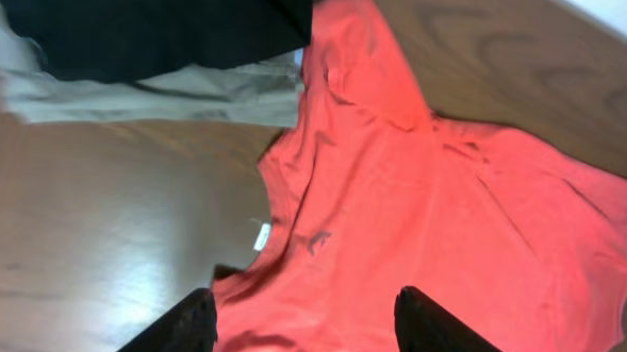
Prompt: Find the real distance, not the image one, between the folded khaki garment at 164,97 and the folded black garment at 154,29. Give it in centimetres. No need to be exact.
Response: roughly 6 centimetres

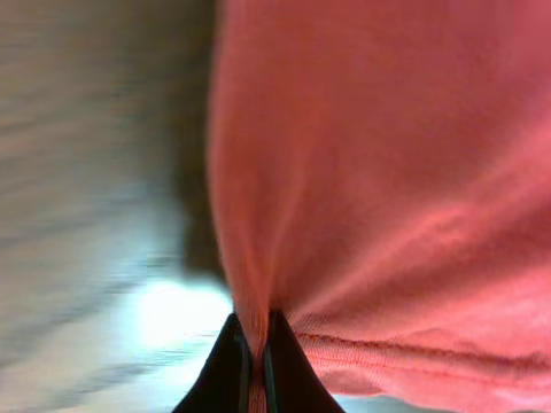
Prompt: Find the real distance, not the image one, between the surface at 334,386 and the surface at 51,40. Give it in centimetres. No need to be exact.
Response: roughly 11 centimetres

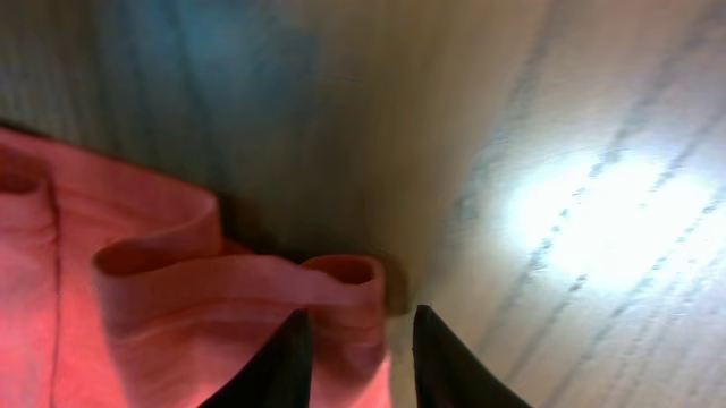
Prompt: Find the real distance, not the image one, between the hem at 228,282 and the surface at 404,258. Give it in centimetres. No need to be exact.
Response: roughly 5 centimetres

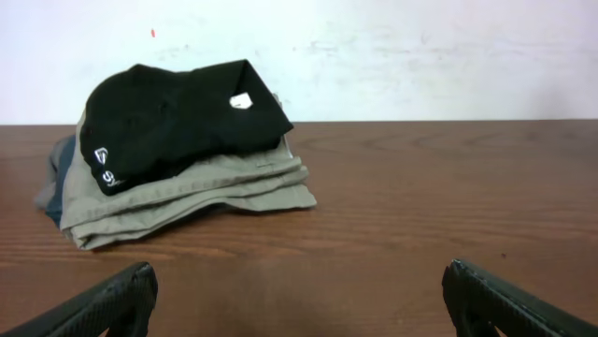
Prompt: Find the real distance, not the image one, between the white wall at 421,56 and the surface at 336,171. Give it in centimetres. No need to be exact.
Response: roughly 29 centimetres

